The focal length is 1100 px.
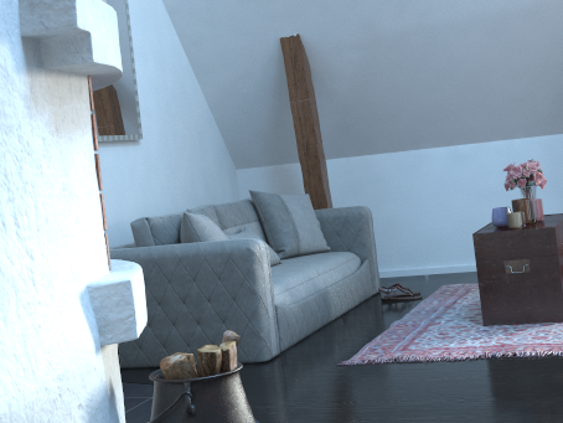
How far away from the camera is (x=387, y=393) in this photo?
179 inches

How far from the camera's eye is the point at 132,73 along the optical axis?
717 centimetres

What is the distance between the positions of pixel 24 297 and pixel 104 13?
3.45 feet

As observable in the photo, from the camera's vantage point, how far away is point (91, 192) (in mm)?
3819

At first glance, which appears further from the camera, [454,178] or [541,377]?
[454,178]

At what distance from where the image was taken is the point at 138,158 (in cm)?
723

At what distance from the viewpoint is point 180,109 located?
795 cm

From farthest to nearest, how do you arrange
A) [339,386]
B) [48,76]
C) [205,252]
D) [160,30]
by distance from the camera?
[160,30]
[205,252]
[339,386]
[48,76]

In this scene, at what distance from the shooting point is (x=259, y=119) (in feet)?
27.8

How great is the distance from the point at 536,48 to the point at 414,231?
1.72 m

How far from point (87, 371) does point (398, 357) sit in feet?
6.82

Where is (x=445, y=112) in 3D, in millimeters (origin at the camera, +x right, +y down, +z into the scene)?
(1206, -731, 8097)

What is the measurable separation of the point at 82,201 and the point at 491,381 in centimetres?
189

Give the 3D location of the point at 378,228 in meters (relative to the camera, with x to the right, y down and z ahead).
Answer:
(0.75, 0.13, 8.55)

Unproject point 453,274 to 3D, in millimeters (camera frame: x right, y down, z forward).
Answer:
(1272, 464, 8273)

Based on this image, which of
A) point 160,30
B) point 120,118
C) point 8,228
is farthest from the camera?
point 160,30

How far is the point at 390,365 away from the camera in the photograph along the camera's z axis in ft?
16.8

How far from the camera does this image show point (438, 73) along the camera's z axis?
25.8ft

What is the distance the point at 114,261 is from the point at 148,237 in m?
1.45

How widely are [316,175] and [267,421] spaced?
389 centimetres

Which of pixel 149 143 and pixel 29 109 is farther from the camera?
pixel 149 143

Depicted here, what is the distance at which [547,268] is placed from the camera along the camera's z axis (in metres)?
5.77

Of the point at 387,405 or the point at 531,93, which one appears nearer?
the point at 387,405
